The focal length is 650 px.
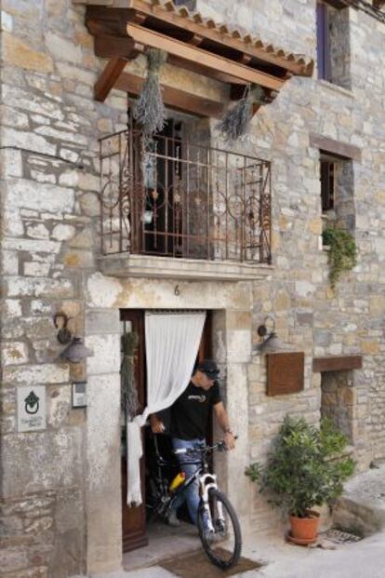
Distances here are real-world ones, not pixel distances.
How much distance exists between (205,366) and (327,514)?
2.78 metres

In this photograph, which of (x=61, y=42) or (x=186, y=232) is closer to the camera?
(x=61, y=42)

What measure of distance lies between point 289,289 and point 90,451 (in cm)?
307

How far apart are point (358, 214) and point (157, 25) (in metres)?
4.14

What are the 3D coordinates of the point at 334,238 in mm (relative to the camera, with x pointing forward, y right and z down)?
(8227, 1808, -640)

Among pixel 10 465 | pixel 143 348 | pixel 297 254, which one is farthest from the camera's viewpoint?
pixel 297 254

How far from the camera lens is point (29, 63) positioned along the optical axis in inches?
206

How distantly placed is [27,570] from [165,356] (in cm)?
218

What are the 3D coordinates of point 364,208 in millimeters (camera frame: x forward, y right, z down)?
(8633, 2295, -1070)

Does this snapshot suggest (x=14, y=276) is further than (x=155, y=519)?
No

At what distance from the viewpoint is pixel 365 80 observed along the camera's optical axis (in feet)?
28.6

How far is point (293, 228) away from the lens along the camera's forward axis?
7430 millimetres

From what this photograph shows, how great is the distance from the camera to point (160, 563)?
5910 mm

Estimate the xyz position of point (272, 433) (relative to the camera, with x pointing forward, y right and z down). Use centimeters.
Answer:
(702, 88, 157)

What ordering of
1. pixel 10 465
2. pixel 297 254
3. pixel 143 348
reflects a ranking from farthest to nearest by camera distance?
1. pixel 297 254
2. pixel 143 348
3. pixel 10 465

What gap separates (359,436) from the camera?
848cm

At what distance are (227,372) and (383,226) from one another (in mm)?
3725

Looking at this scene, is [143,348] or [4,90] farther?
[143,348]

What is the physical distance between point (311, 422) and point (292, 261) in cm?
189

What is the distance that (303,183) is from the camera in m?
7.59

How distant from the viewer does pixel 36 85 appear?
528 cm

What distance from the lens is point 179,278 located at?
6.16 meters

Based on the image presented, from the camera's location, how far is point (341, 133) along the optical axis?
8289 mm
